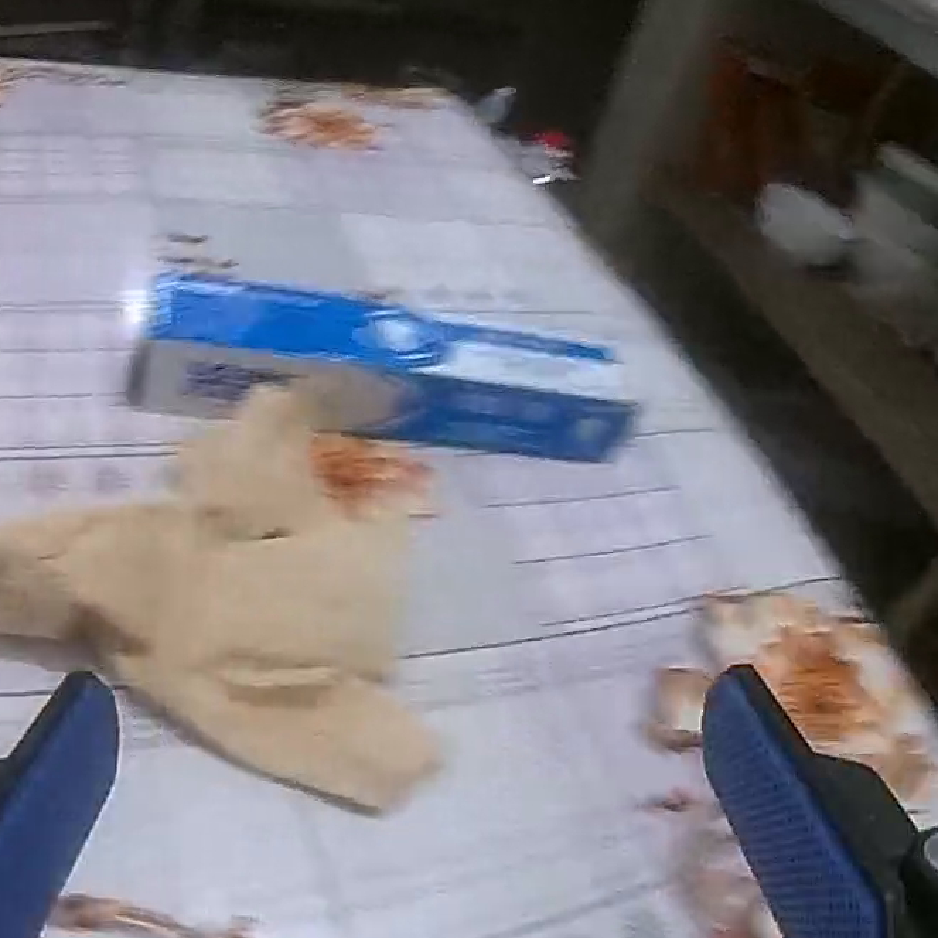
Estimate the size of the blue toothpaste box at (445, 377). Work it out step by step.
True span ≈ 19.6 cm
Opposite edges: (142, 338), (629, 401)
Span in pixels = √((629 − 142)² + (401 − 338)²) = 491 px
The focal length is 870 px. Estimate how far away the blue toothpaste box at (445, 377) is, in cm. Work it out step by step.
Depth = focal length × true span / span in pixels = 870 × 19.6 / 491 = 34.7 cm
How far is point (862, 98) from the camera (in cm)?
104.2
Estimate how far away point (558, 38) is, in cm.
143.1
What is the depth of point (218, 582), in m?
0.250
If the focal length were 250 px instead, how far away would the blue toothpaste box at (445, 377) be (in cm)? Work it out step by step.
Depth = focal length × true span / span in pixels = 250 × 19.6 / 491 = 10.0 cm
